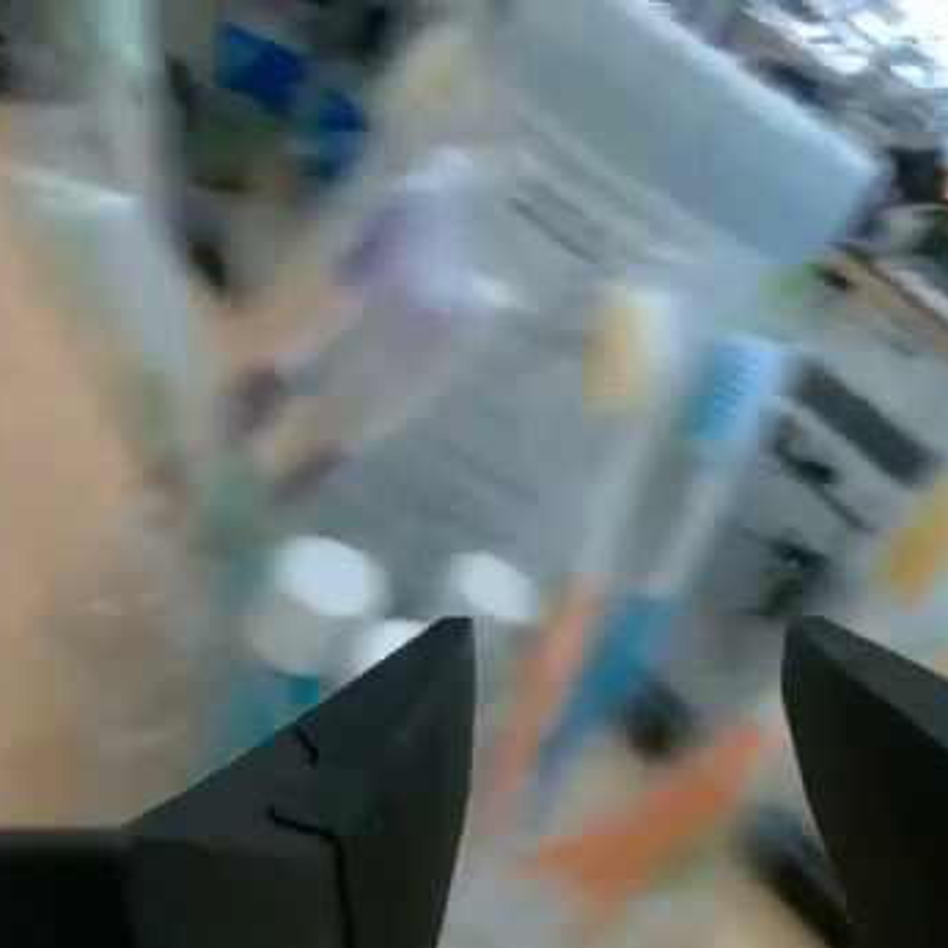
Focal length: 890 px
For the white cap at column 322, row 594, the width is 2.1 cm.
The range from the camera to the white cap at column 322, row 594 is 17.4 cm.
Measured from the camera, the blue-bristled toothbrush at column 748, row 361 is 20.3 cm away.
